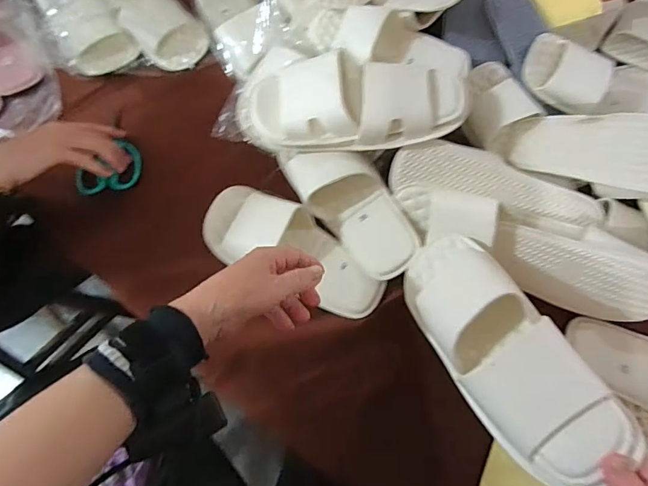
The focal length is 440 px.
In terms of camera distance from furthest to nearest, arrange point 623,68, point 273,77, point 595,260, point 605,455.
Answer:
point 623,68, point 273,77, point 595,260, point 605,455

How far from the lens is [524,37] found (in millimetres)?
617

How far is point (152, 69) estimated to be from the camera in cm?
67.2

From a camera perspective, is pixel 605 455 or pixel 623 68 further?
pixel 623 68

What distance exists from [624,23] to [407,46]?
40.4 centimetres

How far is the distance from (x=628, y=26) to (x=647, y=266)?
0.455 m

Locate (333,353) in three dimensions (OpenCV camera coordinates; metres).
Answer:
(0.014, 0.130, 0.549)

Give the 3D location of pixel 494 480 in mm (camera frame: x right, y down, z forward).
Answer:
(186, 254, 497)

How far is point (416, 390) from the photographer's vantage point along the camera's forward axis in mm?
534

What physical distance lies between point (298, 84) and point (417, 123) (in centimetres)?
15.6

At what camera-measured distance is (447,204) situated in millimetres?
526

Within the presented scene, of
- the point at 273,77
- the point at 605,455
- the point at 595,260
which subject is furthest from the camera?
the point at 273,77

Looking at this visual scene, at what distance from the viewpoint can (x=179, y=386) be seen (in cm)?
35.8

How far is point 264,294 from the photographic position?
1.280 feet

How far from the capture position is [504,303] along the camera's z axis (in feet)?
1.366

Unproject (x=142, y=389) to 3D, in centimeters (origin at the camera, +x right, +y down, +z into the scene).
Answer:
(-13.1, 10.4, 34.2)

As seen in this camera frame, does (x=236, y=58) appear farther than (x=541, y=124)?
Yes

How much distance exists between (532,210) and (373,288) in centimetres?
22.7

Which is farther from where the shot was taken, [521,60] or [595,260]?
[521,60]

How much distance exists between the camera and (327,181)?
56.2 centimetres

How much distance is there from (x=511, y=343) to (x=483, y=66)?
1.347ft

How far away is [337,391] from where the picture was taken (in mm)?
544

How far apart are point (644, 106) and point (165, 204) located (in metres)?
0.762
